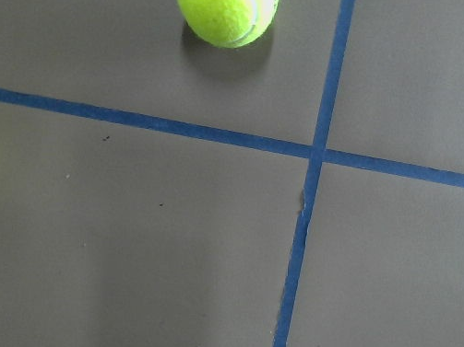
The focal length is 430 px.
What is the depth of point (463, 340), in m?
0.334
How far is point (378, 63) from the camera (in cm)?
31.9
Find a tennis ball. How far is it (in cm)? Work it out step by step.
Position in the image: (229, 14)
Endpoints: (184, 14), (273, 14)
Size in the image = 273 - 184 = 89 px
True size ≈ 5.7 cm
Depth = focal length · true size / size in the image = 430 · 5.7 / 89 = 27.5 cm
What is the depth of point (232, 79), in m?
0.321
